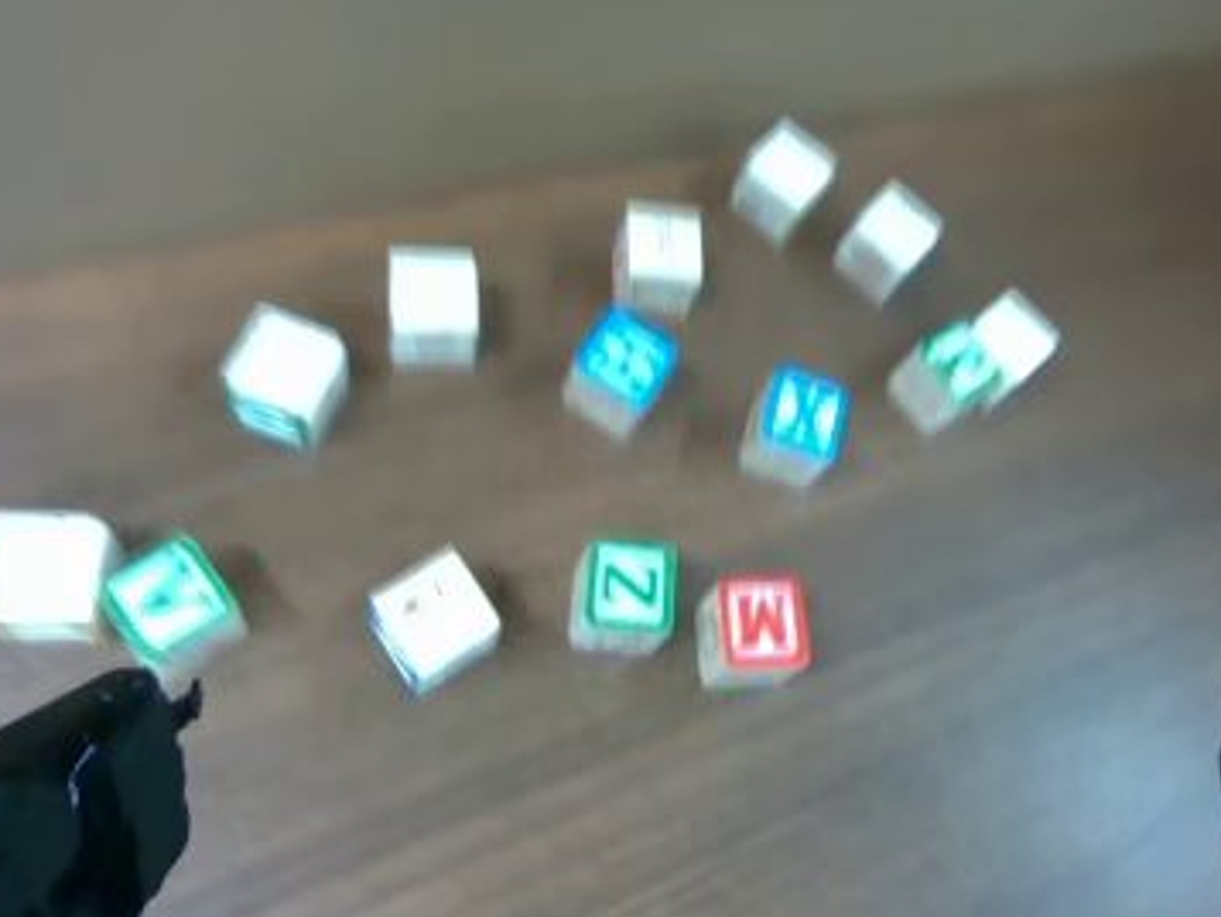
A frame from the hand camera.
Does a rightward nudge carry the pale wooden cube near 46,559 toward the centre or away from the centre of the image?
toward the centre
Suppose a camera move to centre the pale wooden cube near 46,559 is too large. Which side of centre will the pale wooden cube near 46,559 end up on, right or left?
right
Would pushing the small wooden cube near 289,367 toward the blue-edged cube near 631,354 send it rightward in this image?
yes
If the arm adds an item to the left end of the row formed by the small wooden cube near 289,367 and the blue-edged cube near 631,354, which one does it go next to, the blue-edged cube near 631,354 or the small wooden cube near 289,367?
the small wooden cube
